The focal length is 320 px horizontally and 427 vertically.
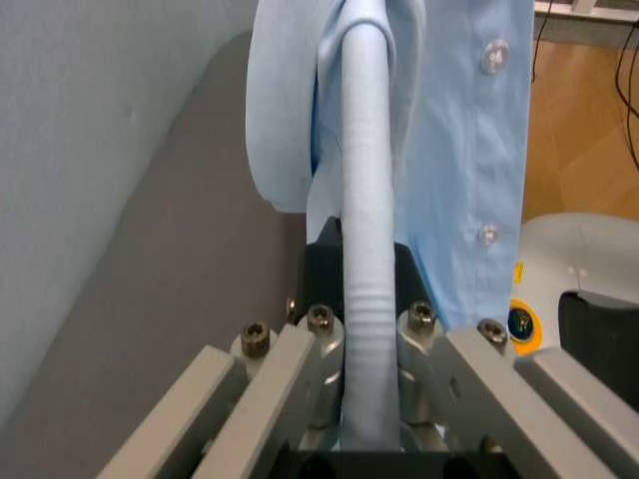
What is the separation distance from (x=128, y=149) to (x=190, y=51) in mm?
225

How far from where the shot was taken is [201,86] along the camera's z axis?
703 millimetres

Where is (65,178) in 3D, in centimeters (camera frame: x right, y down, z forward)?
(-36.3, -6.8, 46.5)

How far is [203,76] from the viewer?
0.72 metres

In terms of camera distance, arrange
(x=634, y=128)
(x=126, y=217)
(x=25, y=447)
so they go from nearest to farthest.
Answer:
(x=25, y=447) < (x=126, y=217) < (x=634, y=128)

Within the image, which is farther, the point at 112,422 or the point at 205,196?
the point at 205,196

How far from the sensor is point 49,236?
45.2 cm

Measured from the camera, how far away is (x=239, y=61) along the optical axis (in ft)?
2.40

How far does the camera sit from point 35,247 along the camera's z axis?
43.7 centimetres

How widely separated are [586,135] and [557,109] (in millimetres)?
115

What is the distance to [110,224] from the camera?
53.9 centimetres

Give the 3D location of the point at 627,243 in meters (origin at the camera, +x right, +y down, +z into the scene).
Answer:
(0.614, 0.004, 0.633)

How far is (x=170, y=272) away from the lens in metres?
0.49

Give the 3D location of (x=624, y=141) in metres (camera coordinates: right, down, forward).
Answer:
(1.030, -0.250, 1.073)

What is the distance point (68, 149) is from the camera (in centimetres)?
46.5

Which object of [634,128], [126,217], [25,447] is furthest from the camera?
[634,128]

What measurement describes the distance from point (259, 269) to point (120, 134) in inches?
11.94

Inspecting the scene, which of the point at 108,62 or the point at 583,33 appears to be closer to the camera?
the point at 108,62

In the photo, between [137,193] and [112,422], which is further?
[137,193]

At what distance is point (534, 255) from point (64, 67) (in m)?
0.82

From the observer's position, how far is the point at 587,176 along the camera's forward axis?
3.337ft

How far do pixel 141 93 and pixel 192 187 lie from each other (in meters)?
0.16

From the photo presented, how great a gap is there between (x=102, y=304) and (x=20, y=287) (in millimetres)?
94
